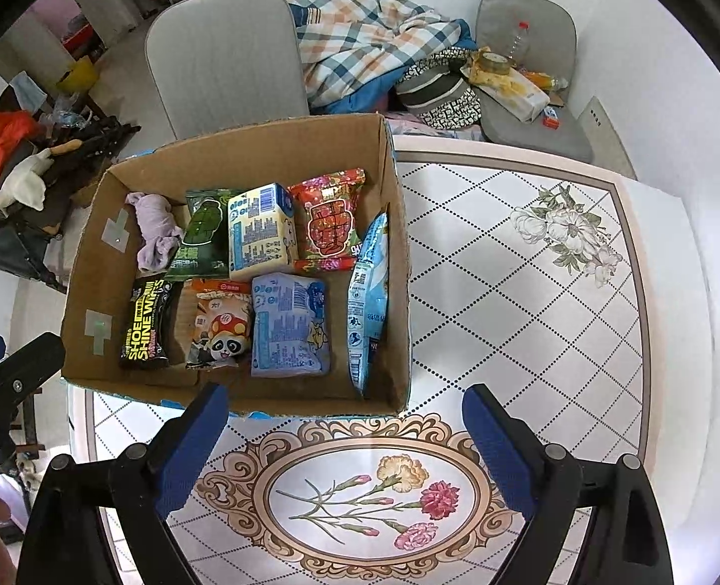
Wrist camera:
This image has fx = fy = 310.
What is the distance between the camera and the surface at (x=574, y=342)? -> 0.294 metres
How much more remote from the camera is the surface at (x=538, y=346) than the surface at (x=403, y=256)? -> 0.085 metres
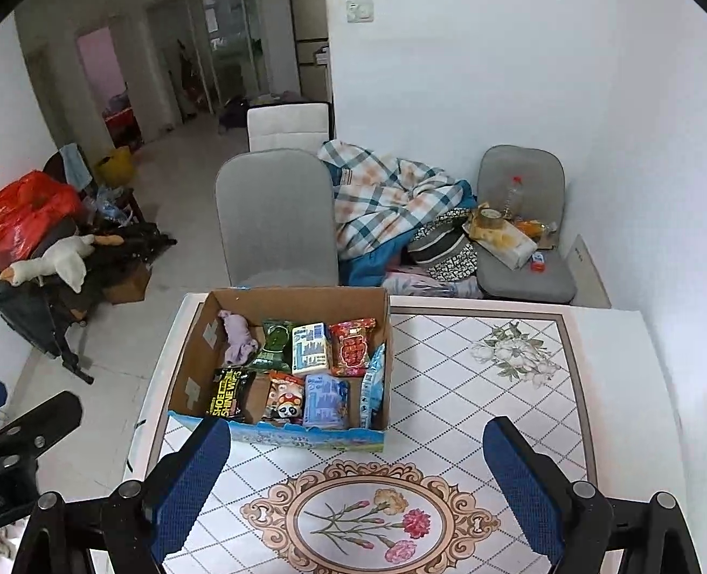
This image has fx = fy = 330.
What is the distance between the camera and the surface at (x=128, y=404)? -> 1.246 metres
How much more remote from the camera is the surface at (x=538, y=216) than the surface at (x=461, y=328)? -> 0.551 metres
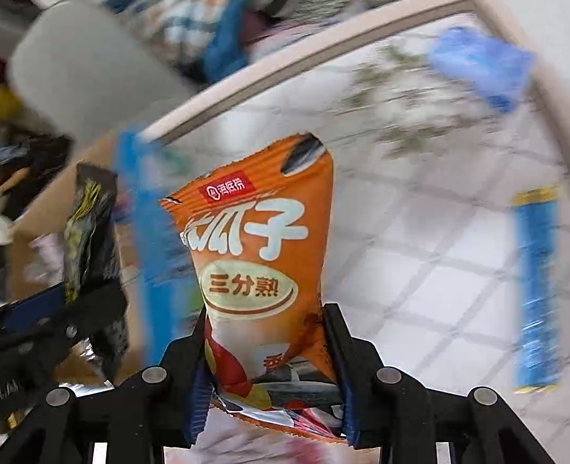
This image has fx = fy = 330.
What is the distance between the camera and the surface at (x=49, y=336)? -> 0.119 metres
